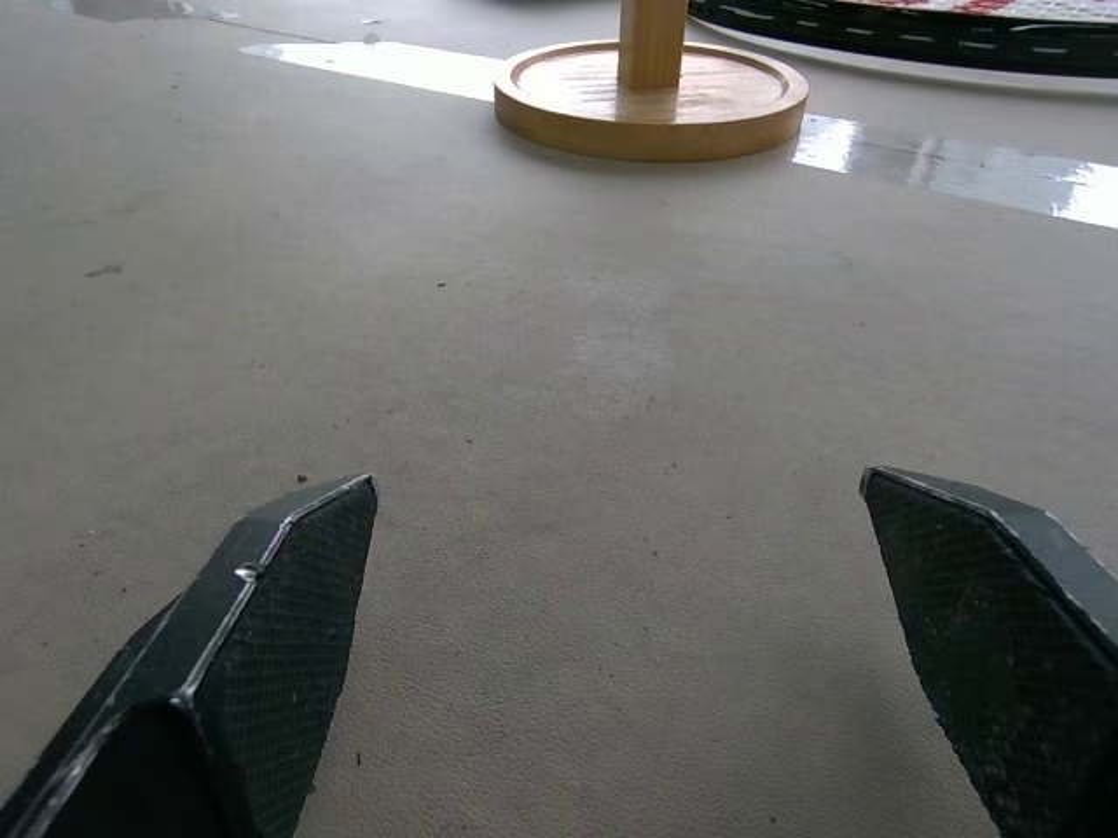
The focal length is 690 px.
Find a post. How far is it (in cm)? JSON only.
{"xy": [650, 65], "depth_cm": 26.9}
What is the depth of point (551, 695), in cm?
9.7
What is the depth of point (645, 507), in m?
0.123
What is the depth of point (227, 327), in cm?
16.7
